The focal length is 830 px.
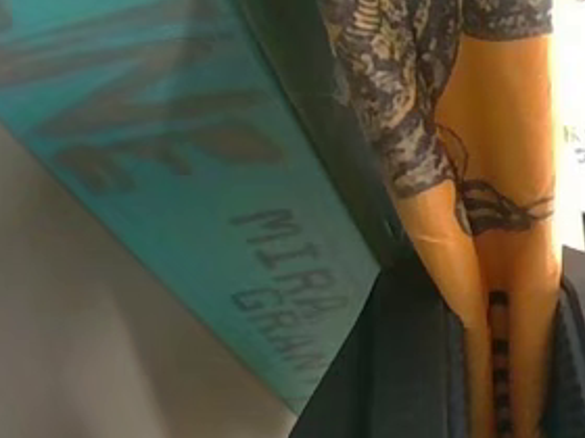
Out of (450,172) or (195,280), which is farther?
(195,280)

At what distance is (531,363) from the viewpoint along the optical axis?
73 millimetres

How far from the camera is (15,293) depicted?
98 millimetres

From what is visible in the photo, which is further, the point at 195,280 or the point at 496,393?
the point at 195,280

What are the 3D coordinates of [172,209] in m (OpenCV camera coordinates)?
(-0.015, -0.001, 0.107)

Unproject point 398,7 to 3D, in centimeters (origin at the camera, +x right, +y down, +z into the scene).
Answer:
(0.8, -1.6, 6.3)

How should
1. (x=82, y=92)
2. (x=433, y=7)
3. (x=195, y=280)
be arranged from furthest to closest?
(x=195, y=280)
(x=82, y=92)
(x=433, y=7)

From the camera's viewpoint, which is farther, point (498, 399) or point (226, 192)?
point (226, 192)

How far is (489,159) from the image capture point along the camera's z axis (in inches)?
2.64

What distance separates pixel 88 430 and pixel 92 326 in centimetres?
1.3

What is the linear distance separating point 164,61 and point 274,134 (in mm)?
14

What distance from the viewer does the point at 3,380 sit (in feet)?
0.31

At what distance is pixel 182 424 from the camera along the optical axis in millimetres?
119

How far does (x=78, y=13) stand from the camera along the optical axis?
8.4 cm

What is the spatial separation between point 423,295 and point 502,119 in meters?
0.02

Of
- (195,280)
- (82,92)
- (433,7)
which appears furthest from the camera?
(195,280)

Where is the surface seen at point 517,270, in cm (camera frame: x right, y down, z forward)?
(1.9, 0.4, 6.9)

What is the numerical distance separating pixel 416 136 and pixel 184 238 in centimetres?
5.3

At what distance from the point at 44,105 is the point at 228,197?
0.076 feet

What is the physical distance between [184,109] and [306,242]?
0.087 feet

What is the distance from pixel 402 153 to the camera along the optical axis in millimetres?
66

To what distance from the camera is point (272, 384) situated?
0.14 meters

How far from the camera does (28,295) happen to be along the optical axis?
0.10 meters
